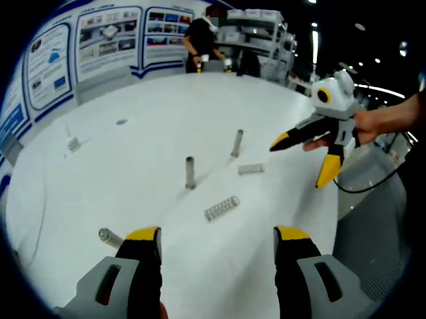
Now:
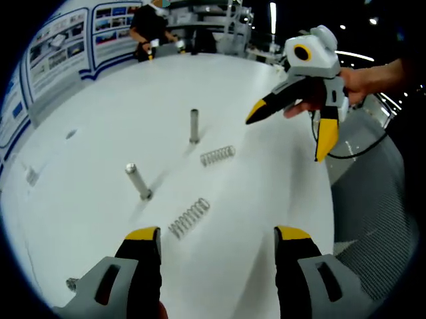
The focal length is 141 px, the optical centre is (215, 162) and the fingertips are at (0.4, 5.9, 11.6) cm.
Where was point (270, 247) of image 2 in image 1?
[269, 247]
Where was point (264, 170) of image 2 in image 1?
[282, 188]
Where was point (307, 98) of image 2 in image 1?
[324, 136]
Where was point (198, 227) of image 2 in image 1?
[226, 216]
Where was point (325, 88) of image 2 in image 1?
[338, 128]
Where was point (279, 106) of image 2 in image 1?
[299, 140]
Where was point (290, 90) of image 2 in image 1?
[310, 127]
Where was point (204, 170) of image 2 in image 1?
[238, 178]
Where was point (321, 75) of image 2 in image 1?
[336, 116]
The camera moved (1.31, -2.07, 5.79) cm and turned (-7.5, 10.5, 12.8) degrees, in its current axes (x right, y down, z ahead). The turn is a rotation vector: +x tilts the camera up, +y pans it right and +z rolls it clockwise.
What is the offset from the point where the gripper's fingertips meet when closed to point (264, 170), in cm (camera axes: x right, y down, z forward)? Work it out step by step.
Match in image 1: (282, 188)
Lens distortion: too large to triangulate
Estimated depth ≈ 20.6 cm
Right of the camera ≈ 7.5 cm
Down from the camera ≈ 1.2 cm
Offset = (right, down, depth) − fingertips = (7.5, 1.2, 20.6) − (0.4, 5.9, 11.6) = (7.1, -4.7, 9.0) cm
Between the fingers? no
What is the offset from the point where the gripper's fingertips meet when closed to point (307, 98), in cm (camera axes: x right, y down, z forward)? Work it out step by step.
Match in image 1: (324, 136)
Lens distortion: too large to triangulate
Estimated depth ≈ 17.5 cm
Right of the camera ≈ 14.7 cm
Down from the camera ≈ -10.3 cm
Offset = (right, down, depth) − fingertips = (14.7, -10.3, 17.5) − (0.4, 5.9, 11.6) = (14.3, -16.2, 5.9) cm
Between the fingers? no
